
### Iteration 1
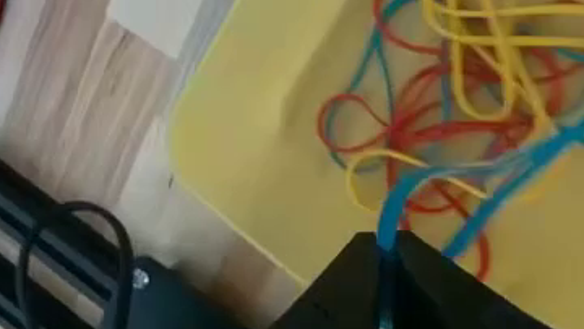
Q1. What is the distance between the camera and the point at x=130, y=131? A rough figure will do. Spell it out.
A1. ten inches

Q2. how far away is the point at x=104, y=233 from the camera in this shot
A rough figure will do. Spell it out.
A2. eleven inches

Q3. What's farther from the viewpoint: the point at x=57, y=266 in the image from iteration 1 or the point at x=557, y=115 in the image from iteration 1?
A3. the point at x=57, y=266 in the image from iteration 1

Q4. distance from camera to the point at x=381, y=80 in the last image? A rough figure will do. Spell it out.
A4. eight inches


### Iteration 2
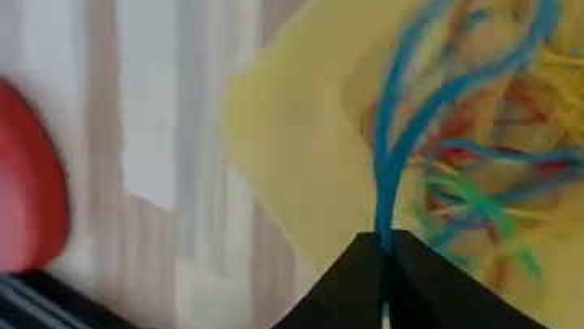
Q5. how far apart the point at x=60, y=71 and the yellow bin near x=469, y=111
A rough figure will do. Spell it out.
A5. ten inches

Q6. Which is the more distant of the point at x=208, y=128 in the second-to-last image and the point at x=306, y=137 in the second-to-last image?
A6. the point at x=306, y=137 in the second-to-last image

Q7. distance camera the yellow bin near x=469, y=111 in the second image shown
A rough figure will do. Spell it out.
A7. eight inches

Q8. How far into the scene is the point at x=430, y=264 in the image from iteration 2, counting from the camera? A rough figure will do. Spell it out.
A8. three inches

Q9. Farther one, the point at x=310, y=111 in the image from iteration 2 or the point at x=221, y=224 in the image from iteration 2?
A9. the point at x=221, y=224 in the image from iteration 2

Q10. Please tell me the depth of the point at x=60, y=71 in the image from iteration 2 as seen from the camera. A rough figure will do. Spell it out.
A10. fourteen inches

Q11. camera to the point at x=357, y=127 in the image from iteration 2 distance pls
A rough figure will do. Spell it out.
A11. nine inches

